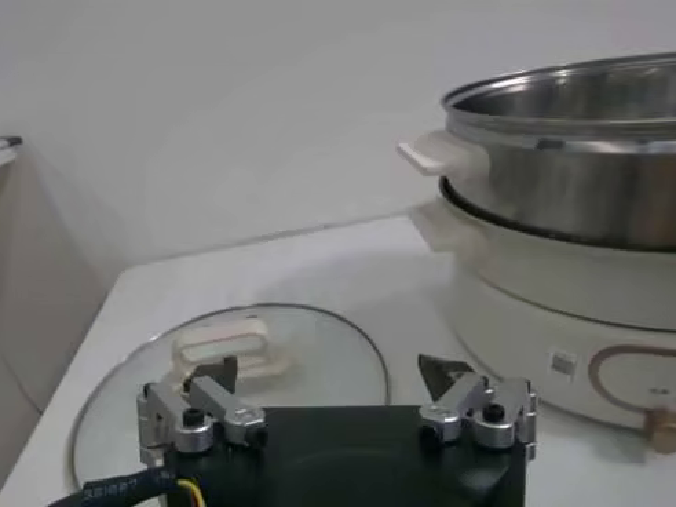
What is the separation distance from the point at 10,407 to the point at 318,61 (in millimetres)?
799

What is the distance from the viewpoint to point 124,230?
0.678m

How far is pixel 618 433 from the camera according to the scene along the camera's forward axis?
1.079 ft

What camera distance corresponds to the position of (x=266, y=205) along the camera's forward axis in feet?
2.306

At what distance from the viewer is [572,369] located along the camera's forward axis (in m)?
0.317

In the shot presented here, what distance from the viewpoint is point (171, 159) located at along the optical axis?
2.131 ft

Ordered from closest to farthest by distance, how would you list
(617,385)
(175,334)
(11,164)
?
(617,385) < (175,334) < (11,164)

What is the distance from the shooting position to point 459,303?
0.418 meters

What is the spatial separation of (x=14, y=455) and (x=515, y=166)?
999 mm

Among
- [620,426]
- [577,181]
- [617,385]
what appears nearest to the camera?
[577,181]

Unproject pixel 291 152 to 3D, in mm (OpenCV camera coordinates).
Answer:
(-71, -151, 677)

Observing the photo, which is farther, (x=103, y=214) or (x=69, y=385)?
(x=103, y=214)

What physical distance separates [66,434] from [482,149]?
1.357 feet

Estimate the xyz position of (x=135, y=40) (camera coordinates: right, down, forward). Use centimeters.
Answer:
(-26.9, -28.2, 58.1)

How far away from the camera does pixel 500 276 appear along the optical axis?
340mm

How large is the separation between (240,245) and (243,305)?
0.183 meters

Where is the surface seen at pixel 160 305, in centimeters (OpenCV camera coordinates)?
(-23.0, 6.7, 56.8)

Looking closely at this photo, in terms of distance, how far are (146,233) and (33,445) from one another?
0.372 metres

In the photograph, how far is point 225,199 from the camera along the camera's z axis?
0.687 m

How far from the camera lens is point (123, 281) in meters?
0.644

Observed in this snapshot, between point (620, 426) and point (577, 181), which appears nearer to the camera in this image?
point (577, 181)

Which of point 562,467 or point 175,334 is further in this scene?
point 175,334

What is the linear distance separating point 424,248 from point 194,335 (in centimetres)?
35.2
